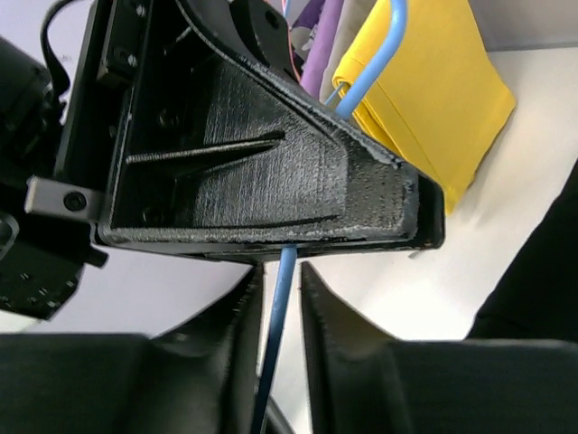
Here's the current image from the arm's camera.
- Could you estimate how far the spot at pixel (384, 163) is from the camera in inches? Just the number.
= 2.4
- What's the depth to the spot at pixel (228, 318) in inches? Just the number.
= 3.5
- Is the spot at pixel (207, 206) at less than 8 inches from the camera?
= yes
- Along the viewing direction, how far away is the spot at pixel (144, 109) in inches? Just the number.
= 4.0
